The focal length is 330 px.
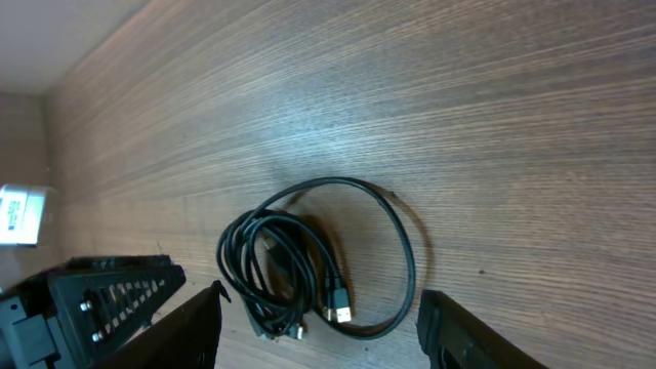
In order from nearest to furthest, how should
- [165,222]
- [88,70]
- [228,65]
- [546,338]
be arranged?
[546,338], [228,65], [165,222], [88,70]

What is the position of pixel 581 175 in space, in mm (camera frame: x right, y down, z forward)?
(147, -5, 188)

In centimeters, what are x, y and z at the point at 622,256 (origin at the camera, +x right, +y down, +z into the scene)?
(16.3, 4.0, 18.0)

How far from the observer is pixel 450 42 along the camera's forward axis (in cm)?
22.6

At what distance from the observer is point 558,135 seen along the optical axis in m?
0.193

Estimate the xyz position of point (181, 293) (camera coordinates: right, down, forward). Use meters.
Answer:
(-0.204, 0.157, 0.472)

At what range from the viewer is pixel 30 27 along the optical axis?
0.513 meters

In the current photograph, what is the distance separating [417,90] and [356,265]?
0.497 feet

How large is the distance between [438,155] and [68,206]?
33.53 inches

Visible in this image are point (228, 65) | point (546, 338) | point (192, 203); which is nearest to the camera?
point (546, 338)

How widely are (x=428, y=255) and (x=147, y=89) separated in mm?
459

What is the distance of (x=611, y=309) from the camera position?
0.606ft

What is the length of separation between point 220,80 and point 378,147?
0.714ft

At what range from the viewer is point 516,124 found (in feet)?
0.675

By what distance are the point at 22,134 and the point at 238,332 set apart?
0.789 meters

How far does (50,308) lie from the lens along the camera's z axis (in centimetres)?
19.6

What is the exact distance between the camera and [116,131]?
0.564 metres

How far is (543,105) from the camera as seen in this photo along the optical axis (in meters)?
0.197

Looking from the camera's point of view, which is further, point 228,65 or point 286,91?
point 228,65

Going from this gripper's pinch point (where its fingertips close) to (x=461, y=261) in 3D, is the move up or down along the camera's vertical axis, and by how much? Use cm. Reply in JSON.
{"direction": "down", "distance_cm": 2.0}

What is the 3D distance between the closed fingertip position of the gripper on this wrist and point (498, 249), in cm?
16.8

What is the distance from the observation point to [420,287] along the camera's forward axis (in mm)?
253

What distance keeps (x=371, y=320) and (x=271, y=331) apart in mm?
105

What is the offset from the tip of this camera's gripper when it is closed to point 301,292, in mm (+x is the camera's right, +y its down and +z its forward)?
(-21, 66, 211)

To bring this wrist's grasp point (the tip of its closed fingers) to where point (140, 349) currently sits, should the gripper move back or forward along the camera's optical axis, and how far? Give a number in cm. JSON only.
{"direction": "back", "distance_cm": 3.5}

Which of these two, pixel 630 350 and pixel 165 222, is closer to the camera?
pixel 630 350

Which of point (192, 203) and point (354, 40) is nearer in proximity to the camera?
point (354, 40)
